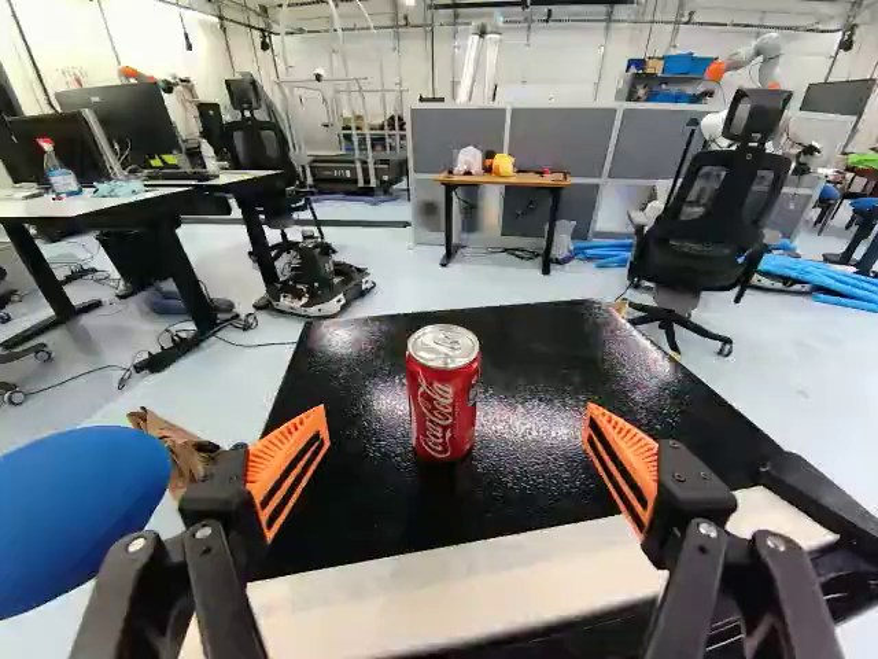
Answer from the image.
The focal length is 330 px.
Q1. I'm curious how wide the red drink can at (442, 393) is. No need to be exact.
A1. 5 cm

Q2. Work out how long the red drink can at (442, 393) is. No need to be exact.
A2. 12 cm

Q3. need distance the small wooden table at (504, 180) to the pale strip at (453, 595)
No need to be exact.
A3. 250 cm

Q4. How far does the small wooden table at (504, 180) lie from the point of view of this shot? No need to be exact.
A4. 231 cm

